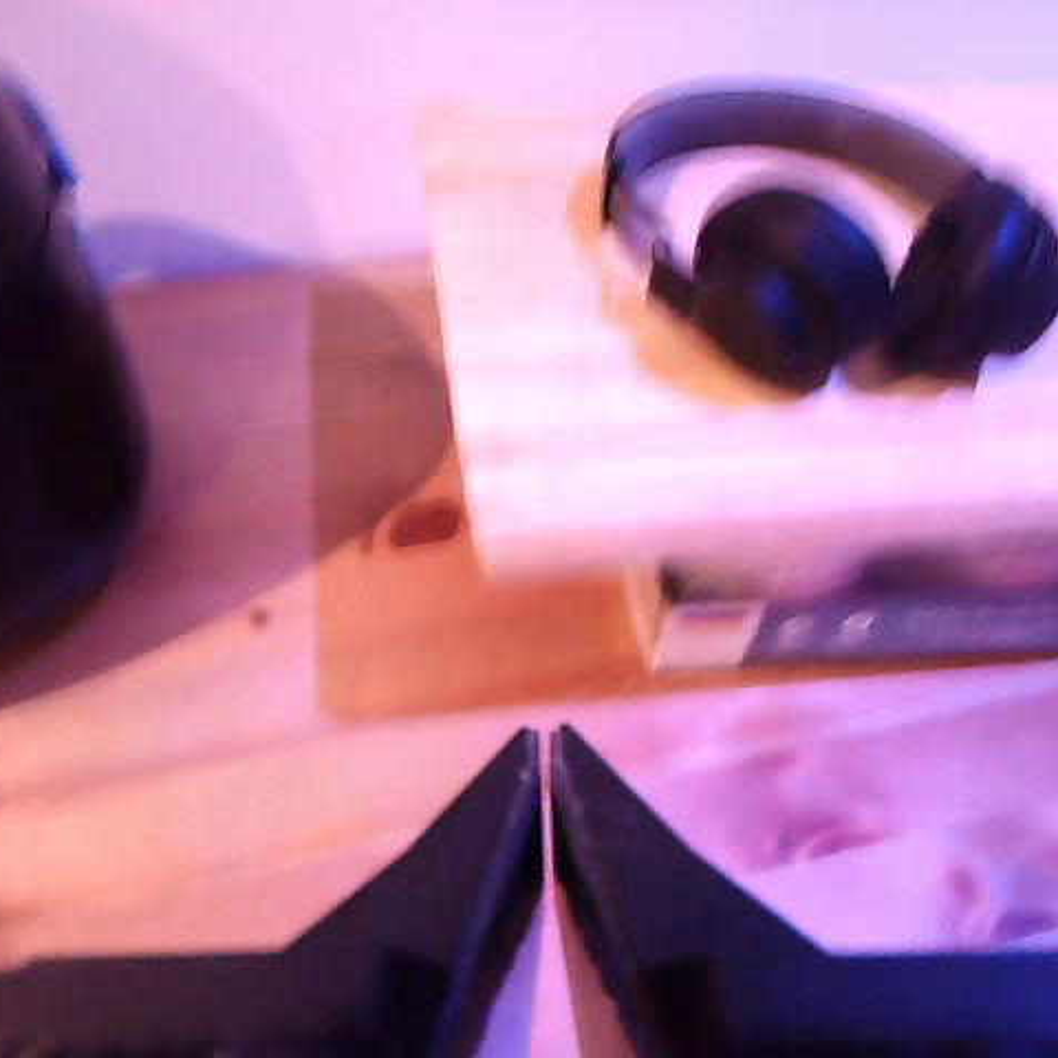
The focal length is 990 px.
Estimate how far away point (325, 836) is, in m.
0.40
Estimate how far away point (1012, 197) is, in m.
0.34
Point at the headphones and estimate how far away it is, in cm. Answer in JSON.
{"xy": [836, 245], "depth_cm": 33.1}
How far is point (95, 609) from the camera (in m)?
0.46
